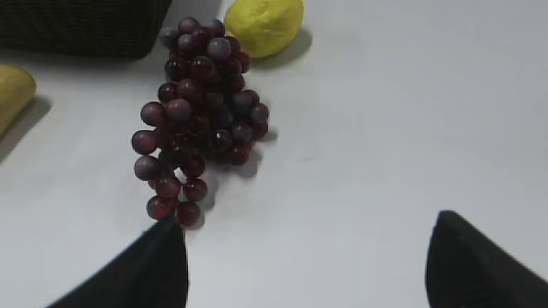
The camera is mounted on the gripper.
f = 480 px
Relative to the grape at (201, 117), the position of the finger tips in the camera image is lower.
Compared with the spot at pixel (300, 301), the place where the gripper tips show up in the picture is higher.
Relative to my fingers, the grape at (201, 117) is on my left.
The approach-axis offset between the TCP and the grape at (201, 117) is 9.3 in.
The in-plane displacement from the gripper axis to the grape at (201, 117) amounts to 3.0 in to the left and 1.9 in down.
